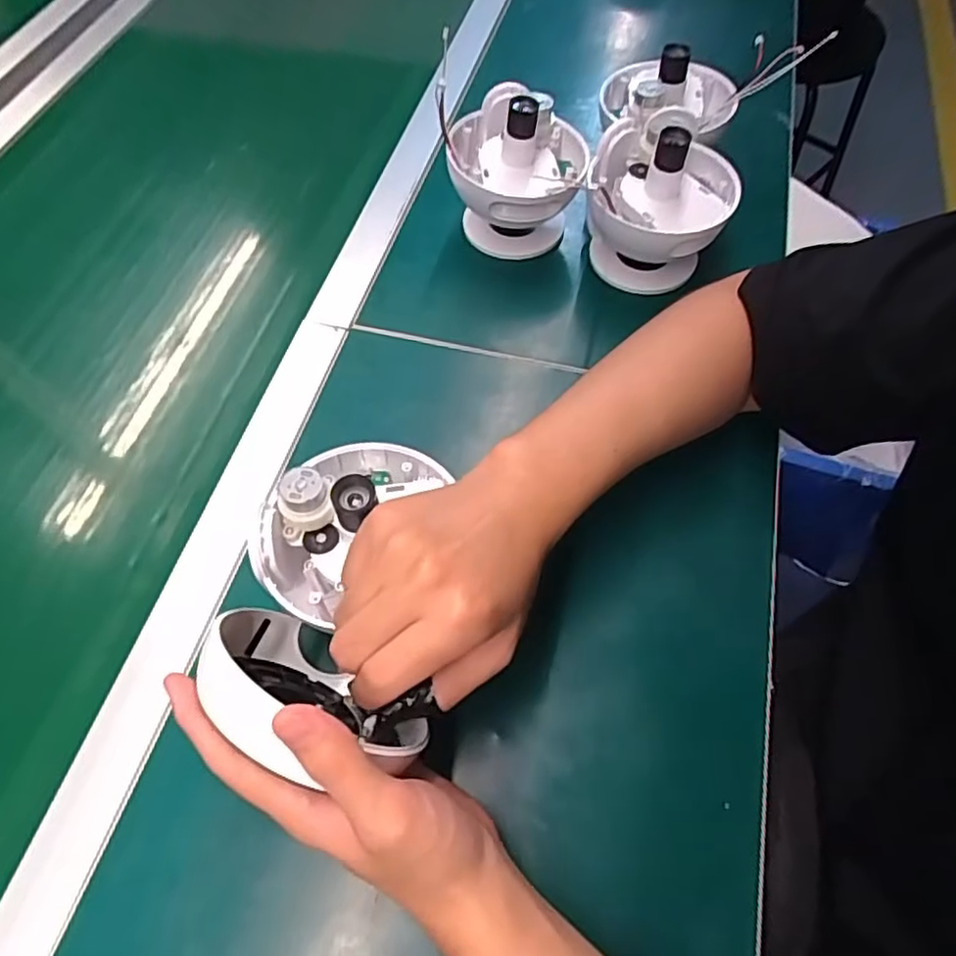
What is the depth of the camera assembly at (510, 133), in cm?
55.4
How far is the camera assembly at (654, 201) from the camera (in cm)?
53.7
